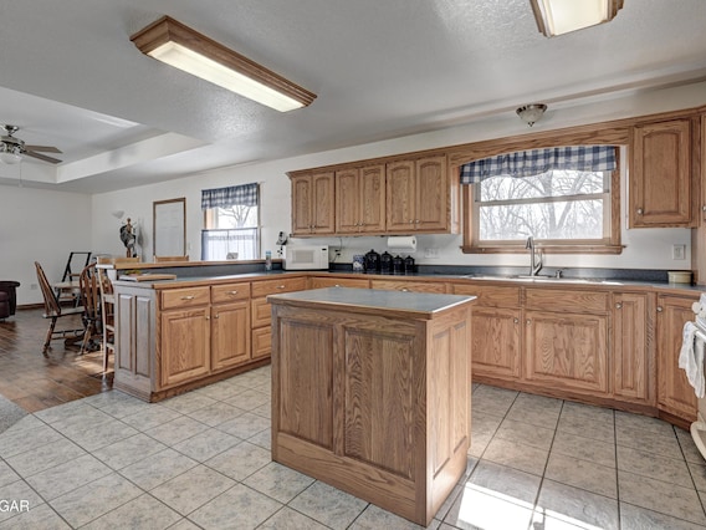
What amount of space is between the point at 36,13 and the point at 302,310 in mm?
2029

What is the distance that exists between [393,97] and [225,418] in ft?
8.96

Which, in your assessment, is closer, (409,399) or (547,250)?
(409,399)

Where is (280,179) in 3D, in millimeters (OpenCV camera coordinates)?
(-1005, -1168, 5366)

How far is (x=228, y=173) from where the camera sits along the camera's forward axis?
5.90 m

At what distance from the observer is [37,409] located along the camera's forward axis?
275 centimetres

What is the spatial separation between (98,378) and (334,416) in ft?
8.91

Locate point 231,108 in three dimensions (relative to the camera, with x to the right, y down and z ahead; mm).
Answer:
(-1041, -1334, 3327)

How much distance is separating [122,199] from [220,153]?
3.90 m

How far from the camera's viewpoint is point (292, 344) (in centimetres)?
201

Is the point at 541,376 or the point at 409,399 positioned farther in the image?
the point at 541,376

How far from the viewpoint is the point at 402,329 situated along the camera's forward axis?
1.69 metres

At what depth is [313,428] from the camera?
1.96m

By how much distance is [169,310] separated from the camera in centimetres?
296

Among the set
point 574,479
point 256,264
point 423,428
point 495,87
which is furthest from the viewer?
point 256,264

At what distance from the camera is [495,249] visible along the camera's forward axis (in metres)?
3.85

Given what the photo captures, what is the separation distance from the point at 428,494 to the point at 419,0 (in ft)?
7.43

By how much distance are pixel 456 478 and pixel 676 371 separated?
5.70 feet

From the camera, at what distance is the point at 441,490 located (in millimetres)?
1790

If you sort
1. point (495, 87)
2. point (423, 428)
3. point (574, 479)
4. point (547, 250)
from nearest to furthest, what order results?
point (423, 428), point (574, 479), point (495, 87), point (547, 250)

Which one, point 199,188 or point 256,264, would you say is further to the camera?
point 199,188

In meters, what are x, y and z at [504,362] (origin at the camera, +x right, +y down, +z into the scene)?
(1.23, 0.80, 3.29)

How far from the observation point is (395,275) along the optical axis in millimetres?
3886
